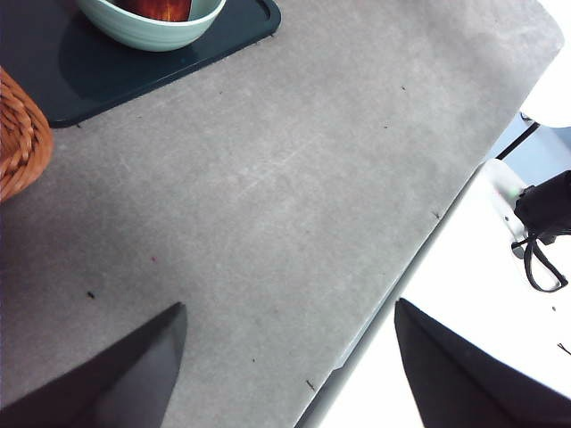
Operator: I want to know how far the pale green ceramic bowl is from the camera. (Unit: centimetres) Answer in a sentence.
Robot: Measured from the camera, the pale green ceramic bowl is 28.5 centimeters away.
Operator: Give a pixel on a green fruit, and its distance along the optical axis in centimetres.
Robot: I can't answer that: there isn't a green fruit in the photo.
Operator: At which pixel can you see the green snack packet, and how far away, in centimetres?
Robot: I don't see the green snack packet anywhere in the frame.
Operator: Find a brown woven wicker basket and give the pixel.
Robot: (x=18, y=135)
